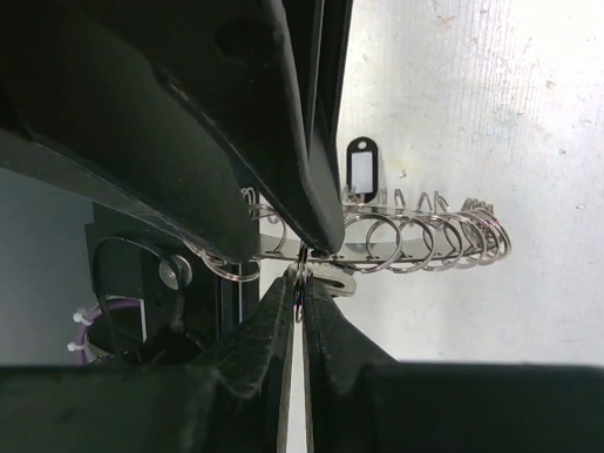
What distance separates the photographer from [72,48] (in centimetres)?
7.7

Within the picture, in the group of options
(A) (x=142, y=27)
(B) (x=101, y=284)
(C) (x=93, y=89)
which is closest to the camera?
(A) (x=142, y=27)

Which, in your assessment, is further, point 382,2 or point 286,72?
point 382,2

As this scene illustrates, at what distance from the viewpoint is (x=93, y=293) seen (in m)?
0.421

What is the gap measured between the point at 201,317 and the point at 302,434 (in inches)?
5.31

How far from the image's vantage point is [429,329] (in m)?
0.344

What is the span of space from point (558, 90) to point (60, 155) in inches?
11.79

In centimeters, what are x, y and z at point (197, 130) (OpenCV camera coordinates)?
(-2.5, -2.3, 11.1)

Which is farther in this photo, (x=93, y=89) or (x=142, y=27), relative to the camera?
(x=93, y=89)

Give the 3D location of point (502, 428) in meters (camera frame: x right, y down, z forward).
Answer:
(0.013, 0.014, 0.030)

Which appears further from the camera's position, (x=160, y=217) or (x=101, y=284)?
(x=101, y=284)

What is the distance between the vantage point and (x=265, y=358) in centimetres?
8.3

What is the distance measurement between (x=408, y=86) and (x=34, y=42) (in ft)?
0.894

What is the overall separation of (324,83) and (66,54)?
0.189 feet

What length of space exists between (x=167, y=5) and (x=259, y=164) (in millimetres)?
38

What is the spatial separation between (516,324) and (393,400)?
0.334 meters

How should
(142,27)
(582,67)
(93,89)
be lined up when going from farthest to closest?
(582,67)
(93,89)
(142,27)

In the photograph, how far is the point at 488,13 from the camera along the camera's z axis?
11.31 inches

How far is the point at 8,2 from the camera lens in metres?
0.067

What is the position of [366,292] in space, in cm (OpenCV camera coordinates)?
(4.9, 5.0, 35.1)

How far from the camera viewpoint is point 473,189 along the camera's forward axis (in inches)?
12.34

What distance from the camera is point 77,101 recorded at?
0.254 ft

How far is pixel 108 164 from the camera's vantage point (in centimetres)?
8.3
